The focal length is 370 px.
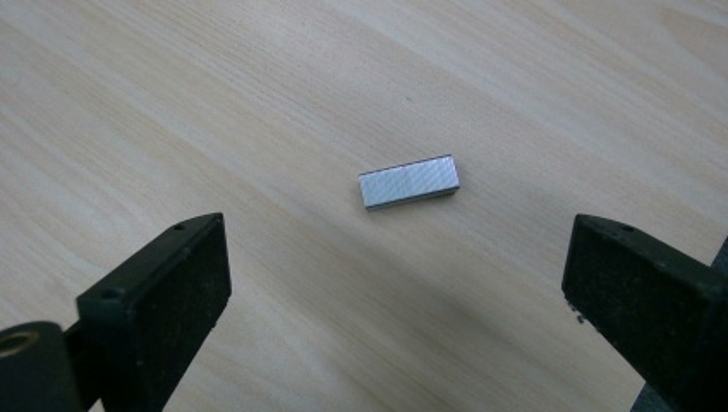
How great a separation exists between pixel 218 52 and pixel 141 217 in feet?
0.245

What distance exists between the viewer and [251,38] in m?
0.156

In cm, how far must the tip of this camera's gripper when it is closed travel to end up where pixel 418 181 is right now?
2.5

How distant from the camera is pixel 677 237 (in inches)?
5.12

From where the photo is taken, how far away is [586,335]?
12.7 centimetres

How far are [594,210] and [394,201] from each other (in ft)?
0.239

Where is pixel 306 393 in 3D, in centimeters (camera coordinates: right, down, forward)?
(-2.0, 6.7, 13.1)

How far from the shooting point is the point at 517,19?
148mm

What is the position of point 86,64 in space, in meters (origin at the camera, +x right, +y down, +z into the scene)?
(-0.120, -0.061, 0.161)

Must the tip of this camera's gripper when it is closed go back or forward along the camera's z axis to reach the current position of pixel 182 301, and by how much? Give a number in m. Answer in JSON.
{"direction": "back", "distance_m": 0.042}

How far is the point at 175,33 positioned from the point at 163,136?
0.046 meters

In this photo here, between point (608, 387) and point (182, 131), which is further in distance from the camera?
point (182, 131)

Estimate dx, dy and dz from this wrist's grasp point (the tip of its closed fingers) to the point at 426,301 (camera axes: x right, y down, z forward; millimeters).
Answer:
(14, 28, 21)

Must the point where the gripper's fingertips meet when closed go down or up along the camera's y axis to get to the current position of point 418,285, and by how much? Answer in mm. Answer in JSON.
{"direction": "down", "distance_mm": 22}

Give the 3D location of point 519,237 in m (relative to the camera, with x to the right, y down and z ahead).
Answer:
(0.056, 0.012, 0.134)

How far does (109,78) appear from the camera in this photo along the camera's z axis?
158 mm

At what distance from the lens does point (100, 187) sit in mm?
151

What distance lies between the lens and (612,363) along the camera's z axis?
12.5 cm

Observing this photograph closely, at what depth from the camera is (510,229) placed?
0.442 feet

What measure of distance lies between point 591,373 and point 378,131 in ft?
0.371

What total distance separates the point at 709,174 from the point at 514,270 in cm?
7.8

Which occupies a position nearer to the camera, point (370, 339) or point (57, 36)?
point (370, 339)

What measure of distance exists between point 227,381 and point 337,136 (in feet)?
0.326

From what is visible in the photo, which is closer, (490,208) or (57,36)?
(490,208)

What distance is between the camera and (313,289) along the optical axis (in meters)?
0.137
